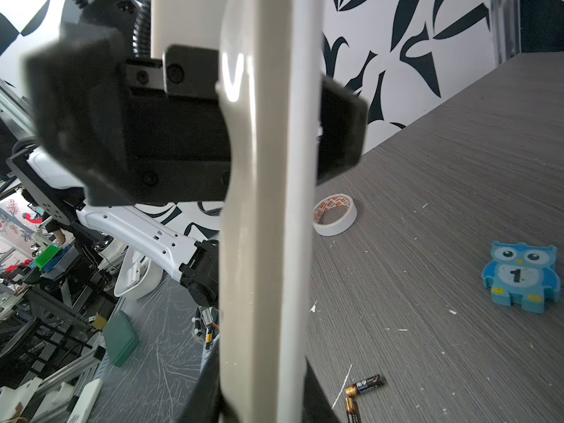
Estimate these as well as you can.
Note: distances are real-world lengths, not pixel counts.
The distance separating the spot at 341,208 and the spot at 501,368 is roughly 0.324 metres.
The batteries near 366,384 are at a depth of 0.283 metres.
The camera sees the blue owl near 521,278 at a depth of 0.277 metres.
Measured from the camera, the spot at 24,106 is 0.510 metres away.
